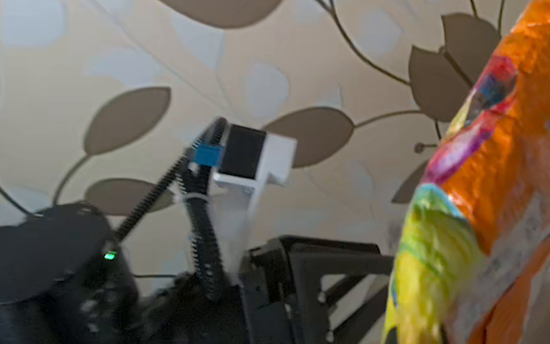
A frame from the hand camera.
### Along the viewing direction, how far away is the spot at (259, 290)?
About 26.9 centimetres.

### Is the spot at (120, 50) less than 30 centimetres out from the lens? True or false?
false

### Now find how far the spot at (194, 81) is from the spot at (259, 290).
Approximately 34.7 centimetres.

